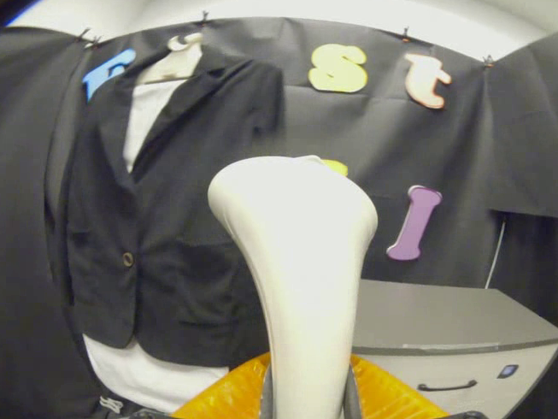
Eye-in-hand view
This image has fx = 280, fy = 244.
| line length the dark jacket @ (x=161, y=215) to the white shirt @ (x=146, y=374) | 34.0 centimeters. |
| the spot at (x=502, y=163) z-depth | 71.6 centimeters. |
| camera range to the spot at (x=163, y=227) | 40.0 centimeters. |
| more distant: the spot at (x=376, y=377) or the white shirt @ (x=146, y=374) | The white shirt @ (x=146, y=374). |
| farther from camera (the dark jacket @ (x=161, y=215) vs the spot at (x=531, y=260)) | The spot at (x=531, y=260). |
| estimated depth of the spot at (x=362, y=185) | 85.0 centimeters. |
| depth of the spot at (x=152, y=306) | 39.1 centimeters. |
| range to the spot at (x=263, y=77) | 45.2 centimeters. |
